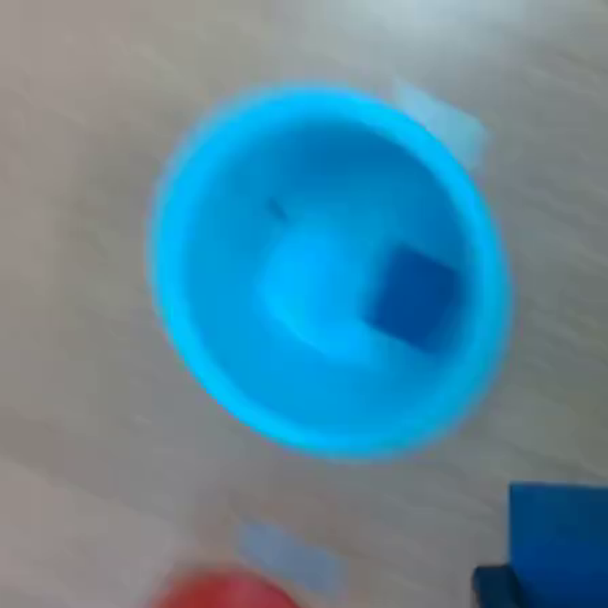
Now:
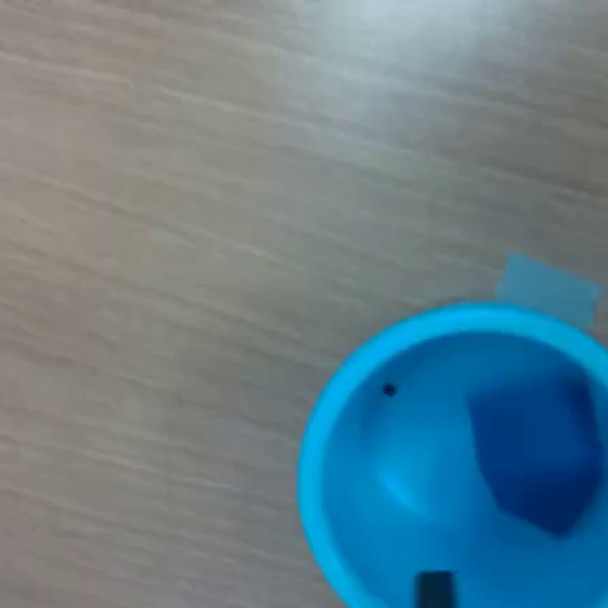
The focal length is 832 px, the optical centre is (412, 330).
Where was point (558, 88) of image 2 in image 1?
out of view
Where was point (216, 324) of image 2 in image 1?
[122, 141]
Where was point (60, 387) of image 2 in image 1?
out of view
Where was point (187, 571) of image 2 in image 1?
[84, 382]
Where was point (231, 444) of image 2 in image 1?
[131, 262]
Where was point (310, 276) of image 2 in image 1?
[214, 100]
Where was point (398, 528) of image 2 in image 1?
[274, 345]
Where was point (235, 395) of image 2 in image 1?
[137, 213]
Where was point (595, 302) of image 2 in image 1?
[484, 149]
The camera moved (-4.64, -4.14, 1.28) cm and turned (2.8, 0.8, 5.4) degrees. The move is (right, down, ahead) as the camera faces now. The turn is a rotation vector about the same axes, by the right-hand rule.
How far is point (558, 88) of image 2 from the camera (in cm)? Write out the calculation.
In image 1: out of view, so can't triangulate
Estimated depth ≈ 27.3 cm
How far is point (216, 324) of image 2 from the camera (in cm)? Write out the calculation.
In image 1: (122, 141)
Lens distortion: small
Without the rotation = (122, 141) rotated by (-2.8, -0.8, -5.4) degrees = (97, 211)
Disparity in x = 97 − 216 = -119 px
Pixels from centre = 97 − 412 = -315 px
Depth = (focal length × move right − pixels from centre × move ahead) / disparity = (832 × (-4.64) − (-315) × 1.28) / (-119) = (-3860.48 − (-403.2)) / (-119) = -3457.28 / (-119) = 29.1 cm
